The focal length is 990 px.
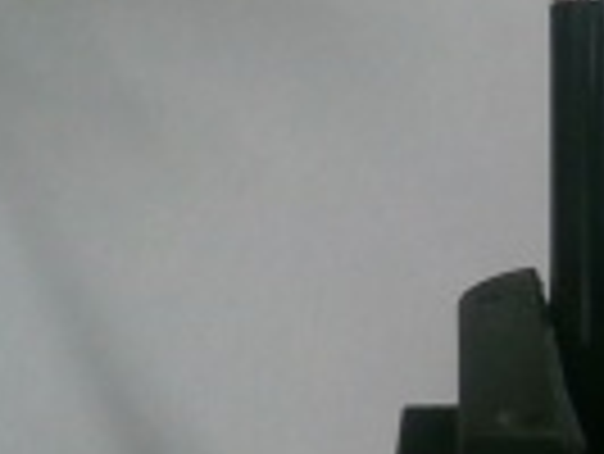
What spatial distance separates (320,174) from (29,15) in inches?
3.87

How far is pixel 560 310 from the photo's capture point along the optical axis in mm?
95

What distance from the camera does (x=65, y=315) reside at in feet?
0.73

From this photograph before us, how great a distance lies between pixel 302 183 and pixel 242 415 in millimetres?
69

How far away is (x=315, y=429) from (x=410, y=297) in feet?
0.14

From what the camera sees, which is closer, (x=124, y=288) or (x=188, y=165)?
(x=124, y=288)

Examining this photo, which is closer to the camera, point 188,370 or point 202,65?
point 188,370

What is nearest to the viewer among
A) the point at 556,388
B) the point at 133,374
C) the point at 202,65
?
the point at 556,388

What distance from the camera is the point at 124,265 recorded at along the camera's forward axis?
232 mm

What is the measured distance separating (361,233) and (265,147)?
0.04m

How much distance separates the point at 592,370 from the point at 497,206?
0.515ft

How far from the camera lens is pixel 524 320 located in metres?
0.10

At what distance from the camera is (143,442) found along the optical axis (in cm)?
20.0

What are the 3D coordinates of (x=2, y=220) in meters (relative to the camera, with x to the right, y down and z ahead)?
(-0.066, -0.001, 0.242)

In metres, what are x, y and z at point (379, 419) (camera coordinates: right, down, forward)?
(0.016, 0.040, 0.203)

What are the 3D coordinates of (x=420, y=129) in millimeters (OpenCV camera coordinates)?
(32, -26, 265)

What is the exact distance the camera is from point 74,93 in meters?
0.27

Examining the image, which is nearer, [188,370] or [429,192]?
[188,370]

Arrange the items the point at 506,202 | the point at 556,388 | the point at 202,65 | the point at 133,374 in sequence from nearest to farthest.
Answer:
1. the point at 556,388
2. the point at 133,374
3. the point at 506,202
4. the point at 202,65

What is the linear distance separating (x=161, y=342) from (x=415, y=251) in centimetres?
6.2

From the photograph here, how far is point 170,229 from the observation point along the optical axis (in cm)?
23.9

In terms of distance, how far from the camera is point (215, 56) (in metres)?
0.28

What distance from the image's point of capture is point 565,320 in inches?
3.68
